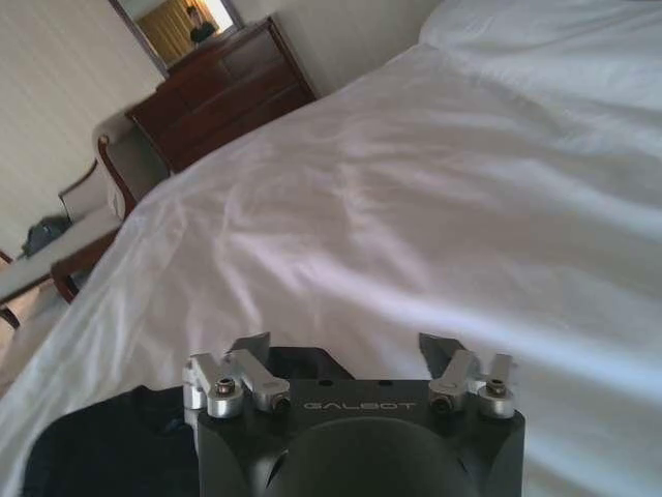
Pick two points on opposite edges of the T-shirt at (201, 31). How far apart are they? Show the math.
Real size: about 18.2 cm
Opposite edges: (191, 40), (211, 24)
Size in the image = sqrt((211 - 191)^2 + (40 - 24)^2) = 26 px
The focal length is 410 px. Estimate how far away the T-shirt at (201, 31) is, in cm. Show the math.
Depth = focal length * real size / size in the image = 410 * 18.2 / 26 = 287.0 cm
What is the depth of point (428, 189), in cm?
50.6
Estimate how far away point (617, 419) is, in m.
0.24
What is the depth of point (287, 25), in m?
2.84
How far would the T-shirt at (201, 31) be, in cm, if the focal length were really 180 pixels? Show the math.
Depth = focal length * real size / size in the image = 180 * 18.2 / 26 = 126.0 cm
